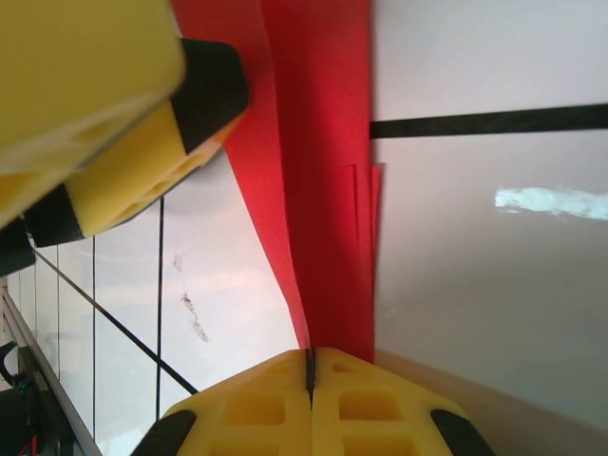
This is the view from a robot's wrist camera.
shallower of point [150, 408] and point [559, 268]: point [559, 268]
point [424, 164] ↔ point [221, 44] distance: 55 millimeters
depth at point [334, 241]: 92 millimeters
